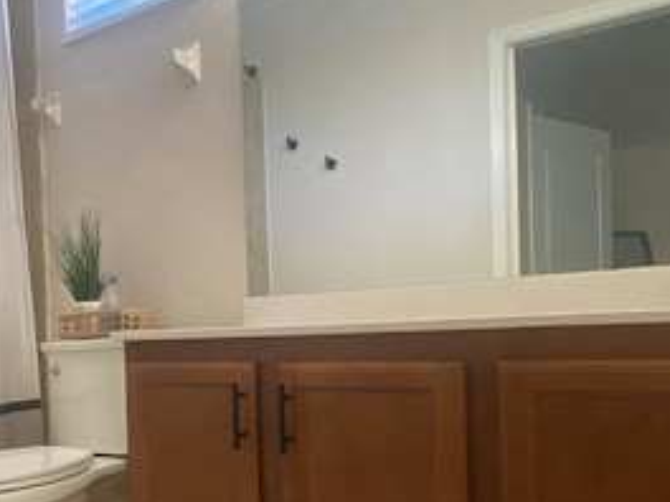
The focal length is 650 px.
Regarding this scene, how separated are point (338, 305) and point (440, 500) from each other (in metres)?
0.78

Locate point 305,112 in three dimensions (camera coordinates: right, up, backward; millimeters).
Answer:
(-103, 375, -1937)

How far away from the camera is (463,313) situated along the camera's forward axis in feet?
5.34

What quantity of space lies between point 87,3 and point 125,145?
1.84 feet

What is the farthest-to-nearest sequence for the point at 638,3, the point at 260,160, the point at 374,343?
the point at 260,160 > the point at 638,3 > the point at 374,343

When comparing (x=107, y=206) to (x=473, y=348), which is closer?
(x=473, y=348)

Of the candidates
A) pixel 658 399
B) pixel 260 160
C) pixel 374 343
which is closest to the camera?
pixel 658 399

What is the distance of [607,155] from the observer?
157cm

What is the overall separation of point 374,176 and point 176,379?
31.3 inches

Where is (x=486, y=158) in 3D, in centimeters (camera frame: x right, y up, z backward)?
(34, 20, -170)

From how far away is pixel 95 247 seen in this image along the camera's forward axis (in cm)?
210

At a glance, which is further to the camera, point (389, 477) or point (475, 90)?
point (475, 90)

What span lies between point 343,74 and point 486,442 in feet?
3.82

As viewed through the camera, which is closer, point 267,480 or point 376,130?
point 267,480

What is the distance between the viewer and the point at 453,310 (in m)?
1.64

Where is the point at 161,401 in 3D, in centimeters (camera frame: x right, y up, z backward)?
(-38, -33, -135)

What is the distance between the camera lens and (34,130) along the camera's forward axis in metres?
2.42

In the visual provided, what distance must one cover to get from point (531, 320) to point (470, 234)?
2.04 ft

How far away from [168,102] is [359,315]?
97 centimetres

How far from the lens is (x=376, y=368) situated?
117 cm

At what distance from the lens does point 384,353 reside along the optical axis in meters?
1.17

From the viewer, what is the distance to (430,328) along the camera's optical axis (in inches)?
44.9

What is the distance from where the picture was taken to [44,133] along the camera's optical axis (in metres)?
2.40
